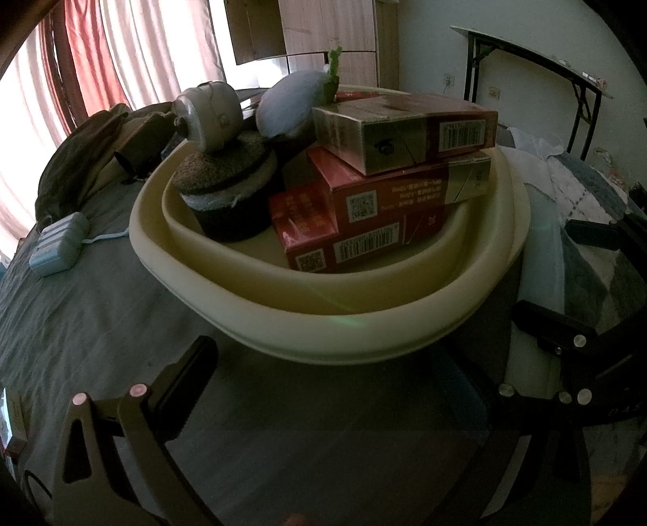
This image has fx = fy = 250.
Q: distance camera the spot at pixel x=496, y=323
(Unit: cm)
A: I'd say 10.2 cm.
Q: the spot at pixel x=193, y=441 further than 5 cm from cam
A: yes
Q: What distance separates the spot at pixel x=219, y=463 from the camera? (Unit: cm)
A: 7.7 cm or so.
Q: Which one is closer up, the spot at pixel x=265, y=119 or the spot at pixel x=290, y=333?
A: The spot at pixel x=290, y=333 is nearer the lens.
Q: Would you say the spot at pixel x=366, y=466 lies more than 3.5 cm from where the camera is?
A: yes
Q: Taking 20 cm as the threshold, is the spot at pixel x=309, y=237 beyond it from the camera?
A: no
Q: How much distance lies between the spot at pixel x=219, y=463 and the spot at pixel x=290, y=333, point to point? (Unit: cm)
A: It's about 7.3 cm.
